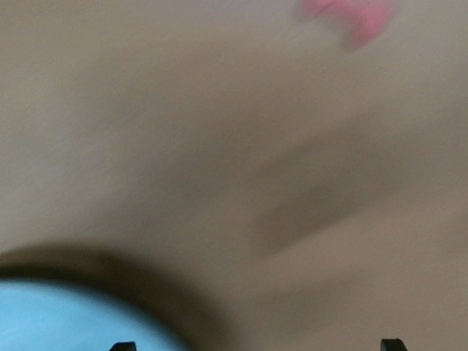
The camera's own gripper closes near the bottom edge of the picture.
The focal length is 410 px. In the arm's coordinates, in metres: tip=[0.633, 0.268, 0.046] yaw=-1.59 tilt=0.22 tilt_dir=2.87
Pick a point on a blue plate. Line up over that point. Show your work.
Blue plate: pixel (24, 340)
Spot straight below the gripper: (271, 281)
Gap right in the image ≈ -0.132 m
Gap up in the image ≈ -0.033 m
Image right, in the arm's axes = (cos(yaw), sin(yaw)) = (cos(-1.59), sin(-1.59)) = (-0.019, -1.000)
Image up, in the arm's axes = (-sin(yaw), cos(yaw)) = (1.000, -0.019)
Move = gap right × image right + gap up × image up = -0.132 × (-0.019, -1.000) + (-0.033) × (1.000, -0.019) = (-0.030, 0.133) m
New position = tip + move = (0.633, 0.268) + (-0.030, 0.133) = (0.603, 0.401) m
Length of the move = √((-0.030)² + 0.133²) = 0.136 m
Lined up already (within 0.02 m)? 0.136 ≥ 0.02, so no
